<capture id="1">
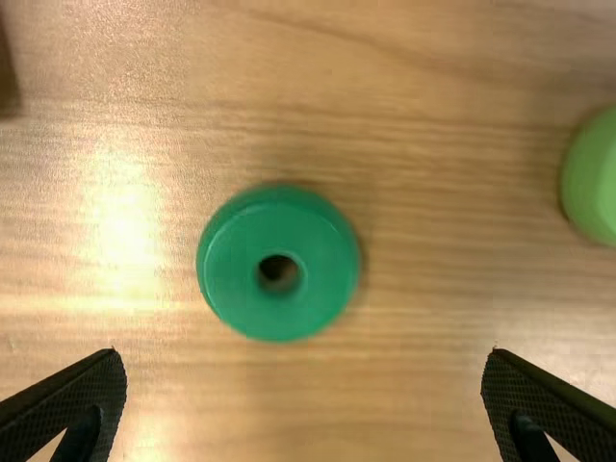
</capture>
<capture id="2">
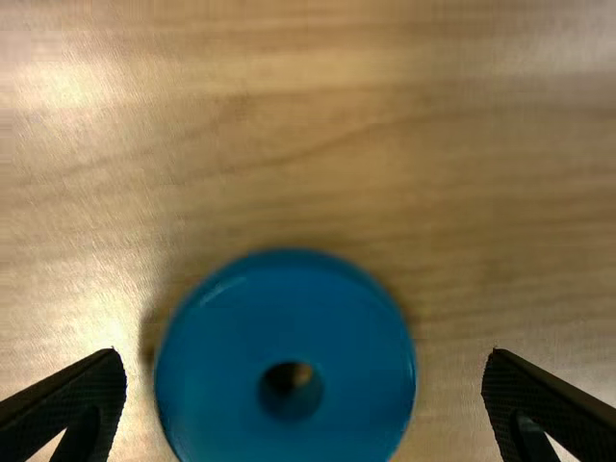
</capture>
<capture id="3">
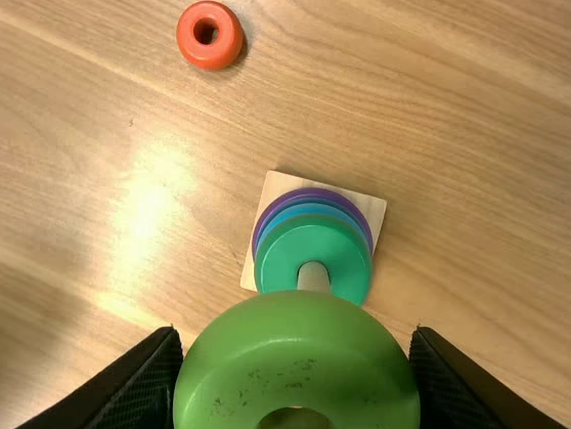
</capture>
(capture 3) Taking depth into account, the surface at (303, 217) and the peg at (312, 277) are 0.042 m apart.
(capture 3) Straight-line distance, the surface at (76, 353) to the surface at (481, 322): 0.311 m.
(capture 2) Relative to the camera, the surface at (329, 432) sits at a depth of 0.092 m.
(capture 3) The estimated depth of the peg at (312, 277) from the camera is 0.174 m.
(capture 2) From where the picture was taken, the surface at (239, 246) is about 0.106 m away.
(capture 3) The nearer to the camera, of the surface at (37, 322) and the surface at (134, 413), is the surface at (134, 413).
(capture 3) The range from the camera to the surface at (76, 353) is 0.314 m.
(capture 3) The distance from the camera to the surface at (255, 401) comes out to 0.077 m.
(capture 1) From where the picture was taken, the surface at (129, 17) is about 0.123 m away.
